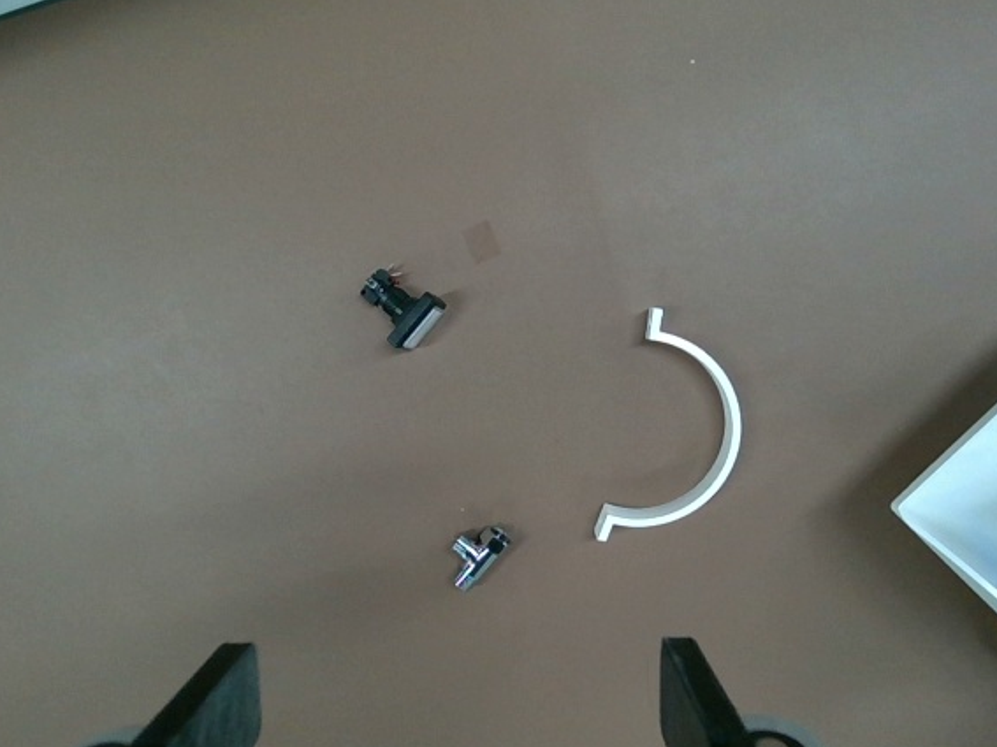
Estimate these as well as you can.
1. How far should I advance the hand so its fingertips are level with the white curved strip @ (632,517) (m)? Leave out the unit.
0.392
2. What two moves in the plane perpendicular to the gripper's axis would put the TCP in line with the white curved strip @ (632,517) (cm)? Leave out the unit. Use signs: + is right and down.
+11.3, +7.1
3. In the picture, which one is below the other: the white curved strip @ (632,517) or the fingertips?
the fingertips
